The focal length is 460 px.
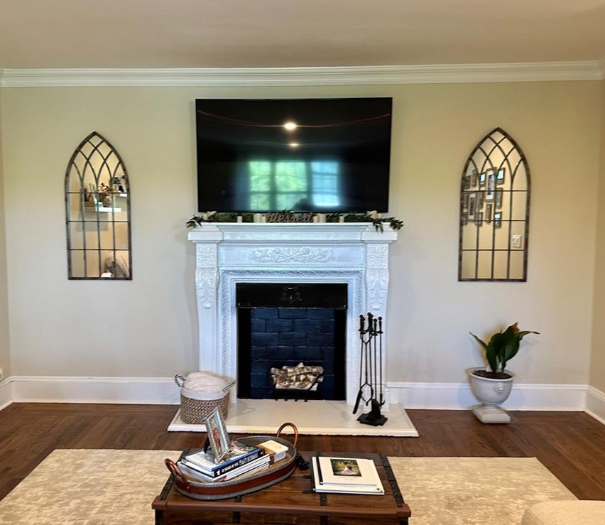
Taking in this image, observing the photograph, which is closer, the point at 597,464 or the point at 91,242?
the point at 597,464

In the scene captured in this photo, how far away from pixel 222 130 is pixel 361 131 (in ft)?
3.47

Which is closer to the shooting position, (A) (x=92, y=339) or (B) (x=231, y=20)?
(B) (x=231, y=20)

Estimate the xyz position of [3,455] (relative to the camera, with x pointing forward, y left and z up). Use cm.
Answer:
(291, 188, -121)

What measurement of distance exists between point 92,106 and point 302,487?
10.7 ft

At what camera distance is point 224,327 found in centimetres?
359

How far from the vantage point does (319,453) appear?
2094mm

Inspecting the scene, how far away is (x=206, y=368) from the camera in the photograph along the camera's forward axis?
3.52 meters

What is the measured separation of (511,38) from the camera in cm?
294

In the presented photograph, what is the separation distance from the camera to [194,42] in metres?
3.00

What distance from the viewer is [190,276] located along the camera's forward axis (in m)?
3.71

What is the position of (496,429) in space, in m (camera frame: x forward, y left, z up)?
(3.32, -1.40, -1.21)

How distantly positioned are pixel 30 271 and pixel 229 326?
1694 millimetres

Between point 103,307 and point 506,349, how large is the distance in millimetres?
3162

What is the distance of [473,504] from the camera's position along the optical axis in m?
2.40

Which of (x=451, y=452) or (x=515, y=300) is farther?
(x=515, y=300)

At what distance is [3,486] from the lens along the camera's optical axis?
2.55 metres

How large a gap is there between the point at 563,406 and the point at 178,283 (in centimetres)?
323

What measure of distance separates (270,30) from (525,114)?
2.05m

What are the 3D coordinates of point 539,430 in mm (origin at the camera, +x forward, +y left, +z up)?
(3299, -1709, -1209)

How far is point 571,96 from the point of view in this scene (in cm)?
347
